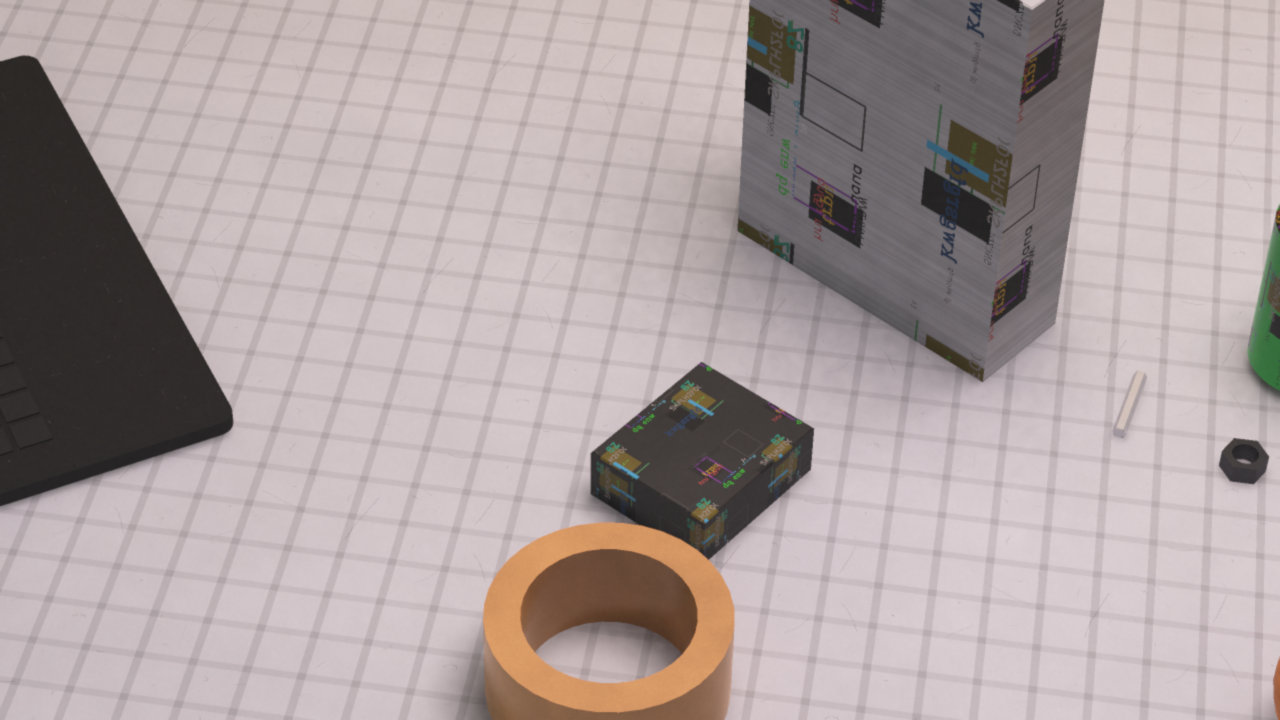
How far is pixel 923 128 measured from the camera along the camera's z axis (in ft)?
4.619

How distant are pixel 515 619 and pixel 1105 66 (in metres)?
0.542

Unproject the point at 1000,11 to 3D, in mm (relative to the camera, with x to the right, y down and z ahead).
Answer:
(158, -152, 1332)

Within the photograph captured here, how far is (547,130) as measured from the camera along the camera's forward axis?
1.607 m

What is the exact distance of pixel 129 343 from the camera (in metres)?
1.467

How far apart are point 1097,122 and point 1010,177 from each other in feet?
0.822

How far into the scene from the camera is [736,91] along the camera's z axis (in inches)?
64.28

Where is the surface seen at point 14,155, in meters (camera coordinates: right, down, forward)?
(-0.322, -0.105, 1.566)

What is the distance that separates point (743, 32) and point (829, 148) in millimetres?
223

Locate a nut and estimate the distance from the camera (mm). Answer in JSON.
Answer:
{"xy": [1244, 453], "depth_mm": 1437}

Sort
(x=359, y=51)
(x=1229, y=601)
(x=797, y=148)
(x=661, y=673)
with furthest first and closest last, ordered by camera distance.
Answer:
(x=359, y=51) > (x=797, y=148) > (x=1229, y=601) > (x=661, y=673)

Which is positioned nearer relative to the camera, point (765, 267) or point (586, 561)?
point (586, 561)

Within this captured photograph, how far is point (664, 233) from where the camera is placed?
1549 mm

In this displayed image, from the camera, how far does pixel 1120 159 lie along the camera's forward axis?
1.597m

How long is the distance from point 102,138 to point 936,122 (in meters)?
0.462

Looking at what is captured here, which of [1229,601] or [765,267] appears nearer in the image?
[1229,601]

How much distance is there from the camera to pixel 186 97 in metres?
1.621

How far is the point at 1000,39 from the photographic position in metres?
1.341
